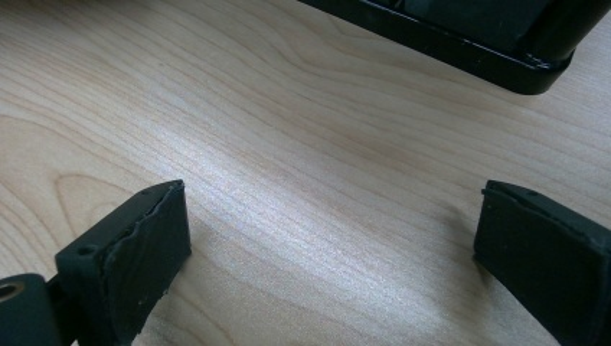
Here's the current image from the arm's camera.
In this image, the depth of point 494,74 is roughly 12.6 centimetres.
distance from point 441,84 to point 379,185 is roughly 5.5 centimetres
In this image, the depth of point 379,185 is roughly 10.8 centimetres.
